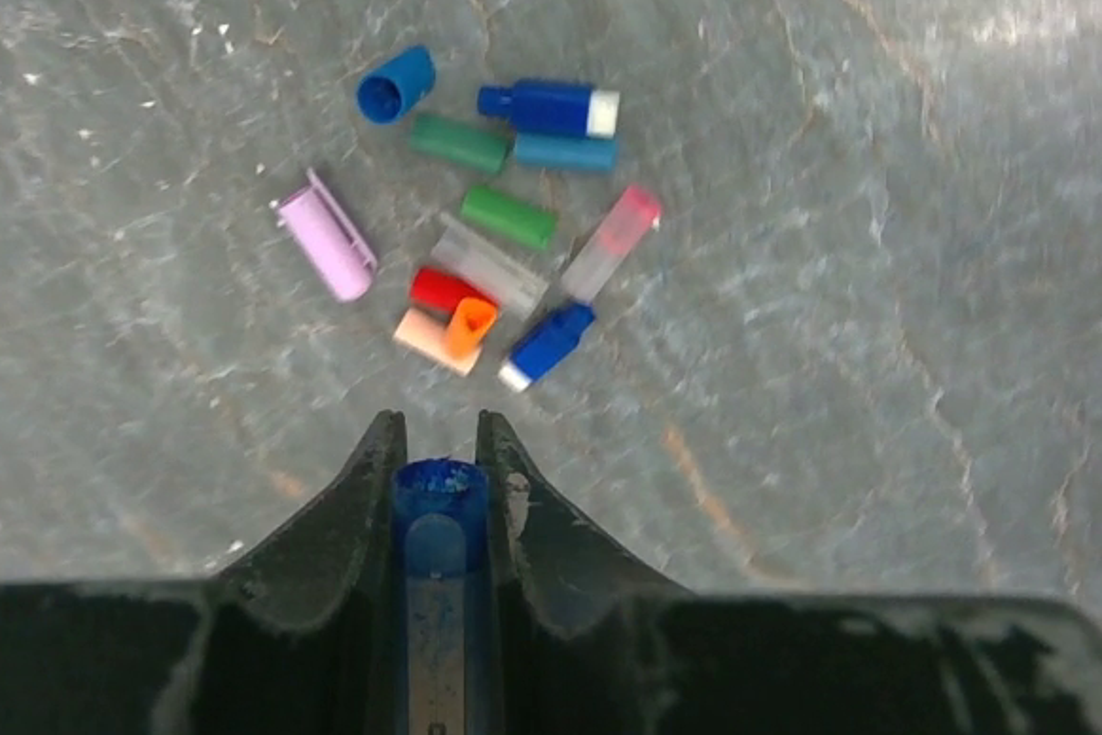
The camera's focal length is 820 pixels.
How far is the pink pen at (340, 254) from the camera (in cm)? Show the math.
Physical span ≈ 4.0 cm
Endpoints: (296, 193), (367, 291)
Apparent span = sqrt((367 - 296)^2 + (291 - 193)^2) = 121 px
Distance from the camera = focal length * physical span / apparent span = 820 * 4.0 / 121 = 27.1 cm
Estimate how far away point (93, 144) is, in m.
0.30
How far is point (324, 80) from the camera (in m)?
0.27
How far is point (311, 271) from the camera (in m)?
0.30
